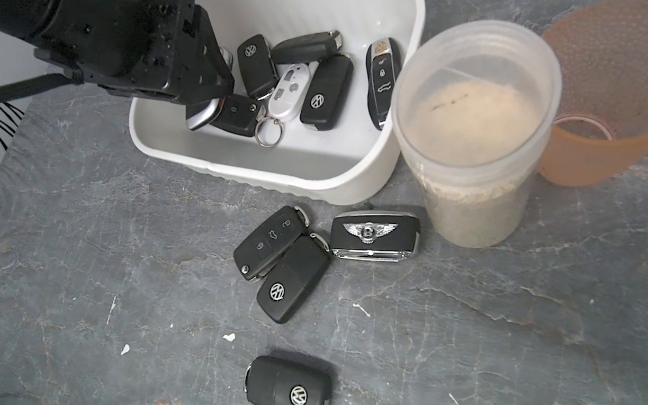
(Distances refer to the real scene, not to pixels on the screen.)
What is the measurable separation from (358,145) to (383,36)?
3.52 inches

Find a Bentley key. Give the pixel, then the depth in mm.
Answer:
(375, 235), 252 mm

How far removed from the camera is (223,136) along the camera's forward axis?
0.370 m

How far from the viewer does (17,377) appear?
383mm

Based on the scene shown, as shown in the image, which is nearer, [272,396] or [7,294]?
[272,396]

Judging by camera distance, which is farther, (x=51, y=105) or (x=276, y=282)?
(x=51, y=105)

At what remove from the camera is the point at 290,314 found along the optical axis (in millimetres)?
267

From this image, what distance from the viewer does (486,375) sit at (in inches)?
8.27

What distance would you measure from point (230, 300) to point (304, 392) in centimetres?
10.4

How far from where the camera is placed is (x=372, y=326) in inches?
9.79

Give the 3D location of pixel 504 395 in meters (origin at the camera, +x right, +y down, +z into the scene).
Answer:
(0.110, 0.110, 0.203)

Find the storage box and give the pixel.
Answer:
[281, 175]

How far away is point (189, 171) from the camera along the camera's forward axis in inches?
14.76

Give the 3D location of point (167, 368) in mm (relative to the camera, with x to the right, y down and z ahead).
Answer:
(-137, 137, 309)

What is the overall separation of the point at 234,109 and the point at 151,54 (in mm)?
92

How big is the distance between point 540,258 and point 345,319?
0.138 meters

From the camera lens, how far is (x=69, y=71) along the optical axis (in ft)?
0.848

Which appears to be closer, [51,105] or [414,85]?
[414,85]

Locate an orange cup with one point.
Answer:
(624, 93)

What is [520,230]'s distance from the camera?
230 mm

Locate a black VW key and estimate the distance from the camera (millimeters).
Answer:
[290,389], 240 millimeters
